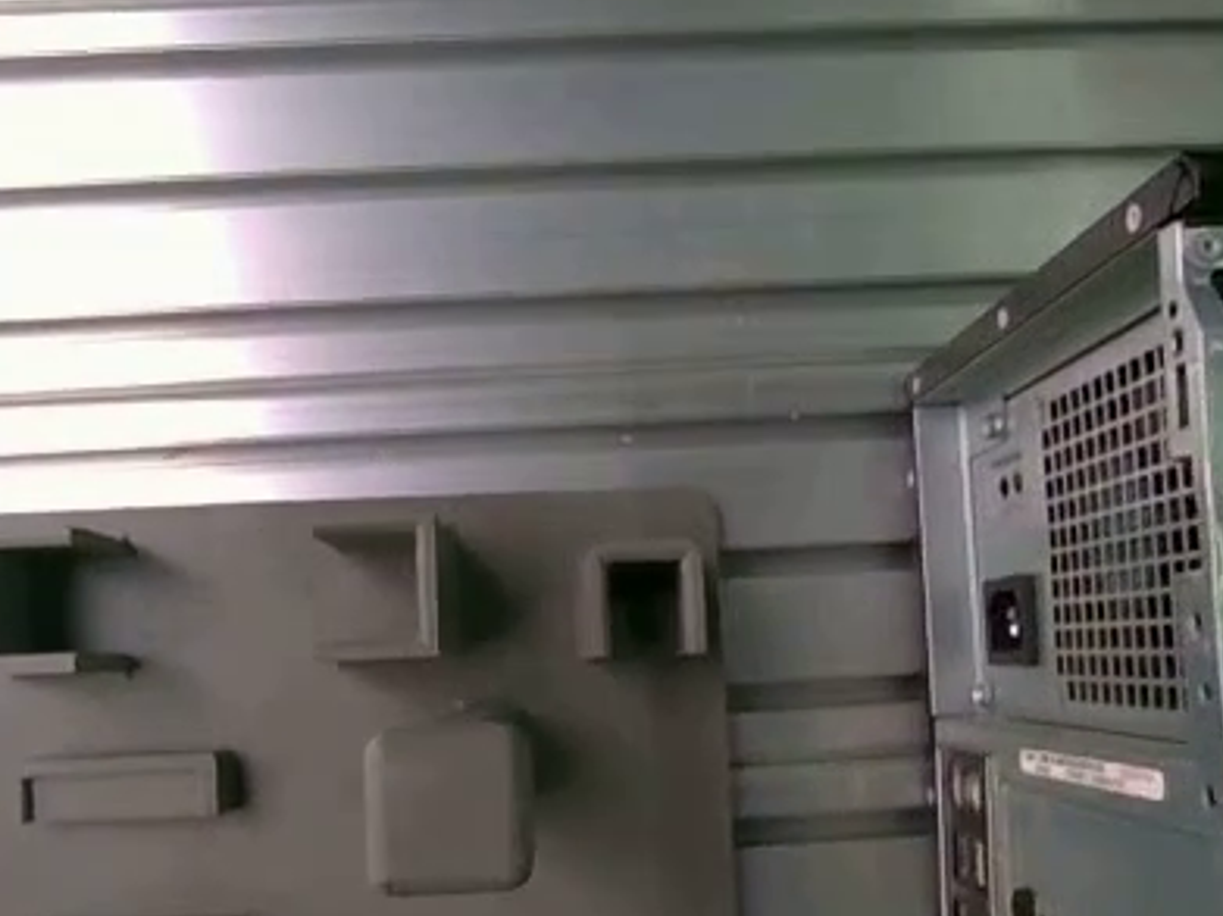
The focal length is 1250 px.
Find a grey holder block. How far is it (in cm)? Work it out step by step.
Pixel: (10, 570)
Edge pixels: (40, 523), (40, 676)
Size in pixels = 676 − 523 = 153 px
True size ≈ 3.9 cm
Distance = focal length × true size ÷ size in pixels = 1250 × 3.9 ÷ 153 = 31.9 cm
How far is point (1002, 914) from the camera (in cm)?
30.7
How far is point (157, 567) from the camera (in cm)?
35.4
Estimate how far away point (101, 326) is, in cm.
36.3
